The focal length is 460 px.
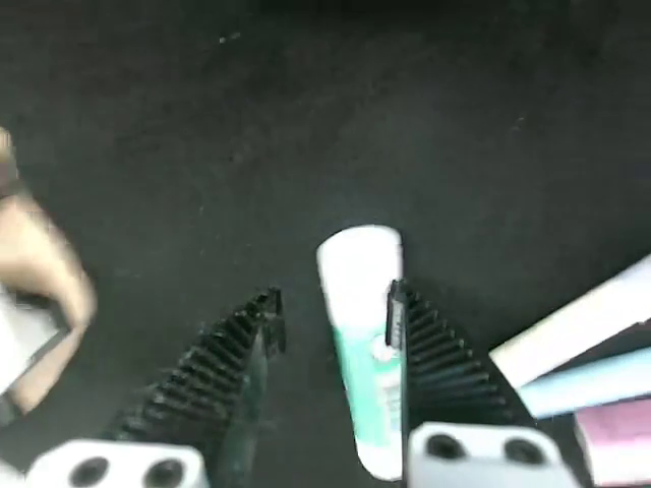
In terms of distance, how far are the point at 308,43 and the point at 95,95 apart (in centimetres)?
6.4

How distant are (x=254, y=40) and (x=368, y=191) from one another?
5.1cm

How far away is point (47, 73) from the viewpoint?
0.132m

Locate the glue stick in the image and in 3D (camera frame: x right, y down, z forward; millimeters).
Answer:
[365,337], at (14, 29, 138)

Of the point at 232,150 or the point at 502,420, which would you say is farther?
the point at 232,150

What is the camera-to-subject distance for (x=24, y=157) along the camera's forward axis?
14.4 cm

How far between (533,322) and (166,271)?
0.394 ft

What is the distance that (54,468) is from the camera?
0.071 m

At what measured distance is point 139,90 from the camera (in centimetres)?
13.0

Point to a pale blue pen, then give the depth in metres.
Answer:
[600, 371], 0.141 metres

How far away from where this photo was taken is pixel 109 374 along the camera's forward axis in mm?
180

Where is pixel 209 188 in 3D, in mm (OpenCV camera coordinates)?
(-34, -15, 140)

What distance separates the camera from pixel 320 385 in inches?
6.61

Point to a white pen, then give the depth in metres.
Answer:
(580,316), 0.133 metres

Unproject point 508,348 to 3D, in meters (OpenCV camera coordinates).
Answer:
(0.058, 0.034, 0.144)

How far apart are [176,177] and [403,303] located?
0.077 metres

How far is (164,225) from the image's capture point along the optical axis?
0.148 m

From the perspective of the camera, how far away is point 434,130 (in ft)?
0.405
